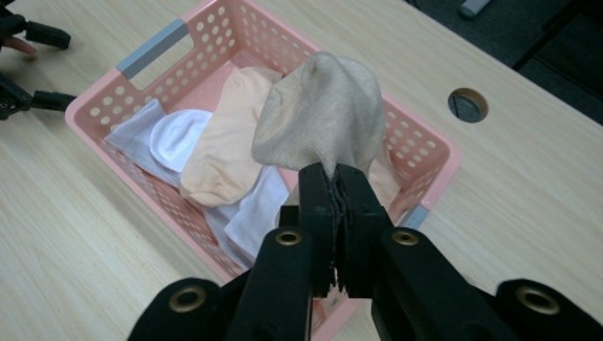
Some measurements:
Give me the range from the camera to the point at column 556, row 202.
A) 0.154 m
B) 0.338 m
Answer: B
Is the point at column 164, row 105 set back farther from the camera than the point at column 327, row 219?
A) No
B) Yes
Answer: B
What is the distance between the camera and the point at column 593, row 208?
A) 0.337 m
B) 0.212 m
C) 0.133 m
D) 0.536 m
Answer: A
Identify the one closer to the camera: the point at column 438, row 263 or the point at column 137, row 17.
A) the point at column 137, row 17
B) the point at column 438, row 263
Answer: B
